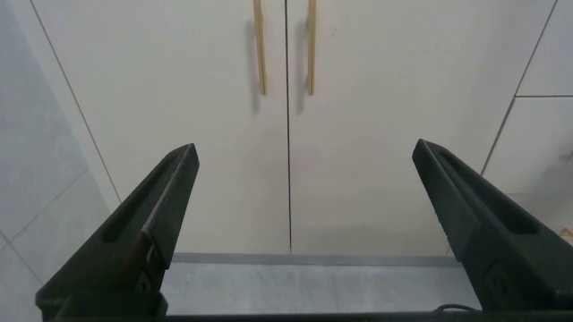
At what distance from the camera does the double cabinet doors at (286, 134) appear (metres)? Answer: about 0.568 metres
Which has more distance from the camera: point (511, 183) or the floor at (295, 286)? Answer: the floor at (295, 286)
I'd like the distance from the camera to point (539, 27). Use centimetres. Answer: about 44.8 centimetres
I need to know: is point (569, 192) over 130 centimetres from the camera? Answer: no
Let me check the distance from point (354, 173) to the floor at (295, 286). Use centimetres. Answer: about 38.2 centimetres
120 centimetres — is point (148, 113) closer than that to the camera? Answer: yes
